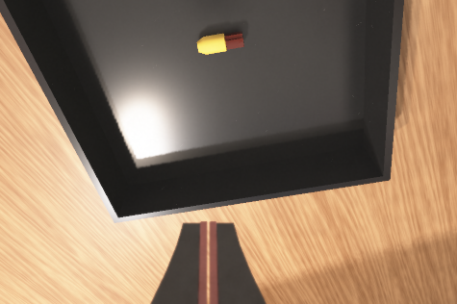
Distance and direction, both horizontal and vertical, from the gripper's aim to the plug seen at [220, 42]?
10 millimetres right, 16 millimetres up
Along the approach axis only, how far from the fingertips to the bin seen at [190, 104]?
approx. 200 millimetres
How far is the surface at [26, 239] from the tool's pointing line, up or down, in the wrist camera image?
246 millimetres down
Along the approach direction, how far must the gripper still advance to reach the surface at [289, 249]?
approx. 207 millimetres
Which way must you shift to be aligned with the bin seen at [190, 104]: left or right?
left
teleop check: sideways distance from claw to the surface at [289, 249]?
104 millimetres right
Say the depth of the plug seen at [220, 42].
approx. 269 millimetres
